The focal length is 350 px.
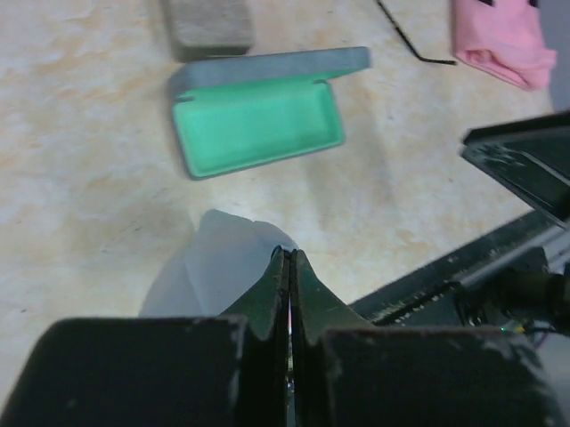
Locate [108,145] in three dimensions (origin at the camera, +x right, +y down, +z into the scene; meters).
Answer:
(-0.142, -0.054, 0.271)

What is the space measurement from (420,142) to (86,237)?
368 millimetres

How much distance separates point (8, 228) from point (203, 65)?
176 millimetres

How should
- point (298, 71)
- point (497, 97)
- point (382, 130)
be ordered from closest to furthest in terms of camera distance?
point (298, 71), point (382, 130), point (497, 97)

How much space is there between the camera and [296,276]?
11.3 centimetres

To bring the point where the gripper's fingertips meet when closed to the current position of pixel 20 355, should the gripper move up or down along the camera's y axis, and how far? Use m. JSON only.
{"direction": "down", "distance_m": 0.079}

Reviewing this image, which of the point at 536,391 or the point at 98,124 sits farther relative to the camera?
the point at 98,124

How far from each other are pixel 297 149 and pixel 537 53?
0.43m

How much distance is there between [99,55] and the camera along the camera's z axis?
27.1 cm

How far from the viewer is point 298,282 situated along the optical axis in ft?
0.35

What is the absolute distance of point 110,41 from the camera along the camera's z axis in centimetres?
27.6

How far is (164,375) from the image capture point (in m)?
0.03

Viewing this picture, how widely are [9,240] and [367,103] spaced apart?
0.35 metres

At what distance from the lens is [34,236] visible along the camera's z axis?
24.6 centimetres

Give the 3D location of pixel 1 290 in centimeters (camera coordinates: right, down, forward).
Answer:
(-19.7, 5.2, 23.6)

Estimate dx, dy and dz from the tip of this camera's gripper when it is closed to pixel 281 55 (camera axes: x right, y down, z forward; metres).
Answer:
(-0.006, -0.133, 0.100)

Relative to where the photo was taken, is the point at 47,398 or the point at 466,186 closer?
the point at 47,398

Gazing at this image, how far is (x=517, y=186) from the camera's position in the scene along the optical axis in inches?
9.23

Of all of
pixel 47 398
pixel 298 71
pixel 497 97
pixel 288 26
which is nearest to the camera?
pixel 47 398

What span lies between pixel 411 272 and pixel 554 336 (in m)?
0.30

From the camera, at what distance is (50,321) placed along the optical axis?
0.25 m

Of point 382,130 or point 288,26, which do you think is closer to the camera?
point 288,26

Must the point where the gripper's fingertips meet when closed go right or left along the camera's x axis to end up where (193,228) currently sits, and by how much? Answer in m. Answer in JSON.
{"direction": "left", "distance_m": 0.083}

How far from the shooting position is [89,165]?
264 millimetres

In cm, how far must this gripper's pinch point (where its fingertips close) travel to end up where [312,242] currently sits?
19.9

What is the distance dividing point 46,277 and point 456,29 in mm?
533

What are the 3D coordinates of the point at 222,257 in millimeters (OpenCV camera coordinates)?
(-59, 38, 306)
